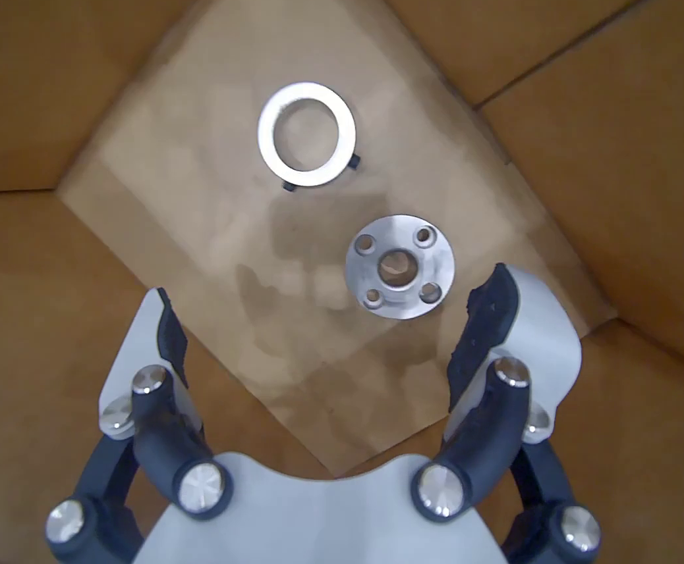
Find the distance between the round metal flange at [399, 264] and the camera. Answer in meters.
It's about 0.173 meters away.
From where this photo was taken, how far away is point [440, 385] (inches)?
Its depth is about 8.1 inches.
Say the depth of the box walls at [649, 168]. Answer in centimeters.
Its depth is about 8.5 centimeters.
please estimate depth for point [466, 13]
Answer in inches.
Its depth is about 4.1 inches.
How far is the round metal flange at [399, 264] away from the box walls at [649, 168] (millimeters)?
Roughly 108 millimeters in a straight line.
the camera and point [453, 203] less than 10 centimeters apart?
nope
